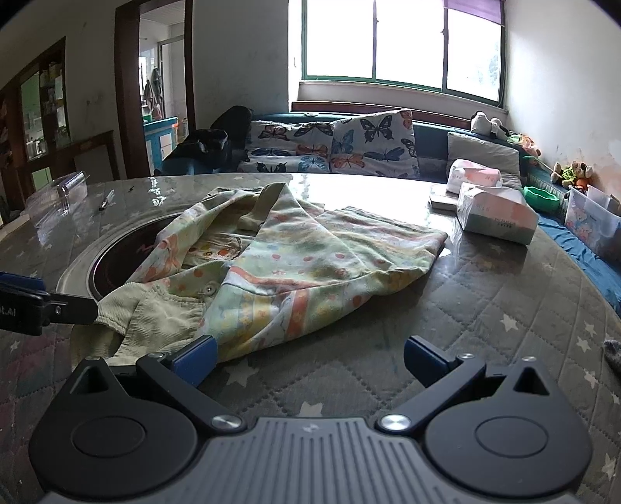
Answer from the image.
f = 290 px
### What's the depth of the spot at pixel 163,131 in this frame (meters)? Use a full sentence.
From the lens, the spot at pixel 163,131 is about 2.933 m away.

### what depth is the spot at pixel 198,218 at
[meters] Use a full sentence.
The z-distance from the camera to the spot at pixel 198,218 is 0.318 m.

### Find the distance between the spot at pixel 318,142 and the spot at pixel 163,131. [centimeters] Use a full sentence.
As the crow flies, the spot at pixel 318,142 to the spot at pixel 163,131 is 237.1 cm.

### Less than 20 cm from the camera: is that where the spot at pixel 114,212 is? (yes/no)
No

